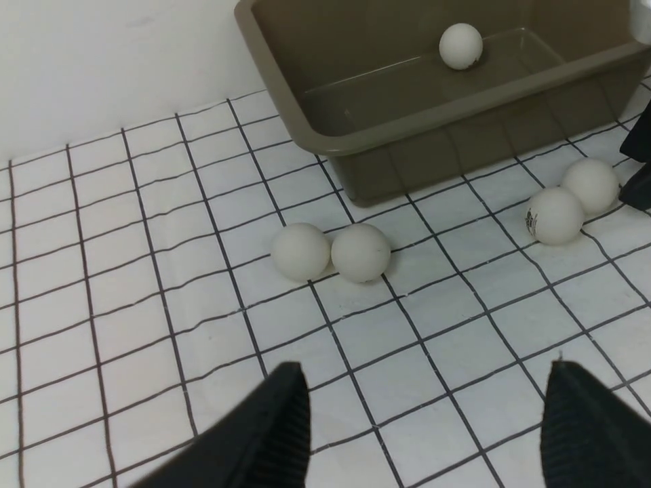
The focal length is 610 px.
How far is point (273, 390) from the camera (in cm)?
10.0
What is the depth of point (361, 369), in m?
0.384
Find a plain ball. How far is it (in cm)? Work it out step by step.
Location: (359, 248)
Edges: (334, 266), (386, 240)
Apparent size = √((386 - 334)² + (266 - 240)²) = 58 px
Physical size ≈ 4.0 cm
Depth = focal length × physical size / apparent size = 610 × 4.0 / 58 = 42.1 cm
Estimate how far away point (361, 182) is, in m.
0.440
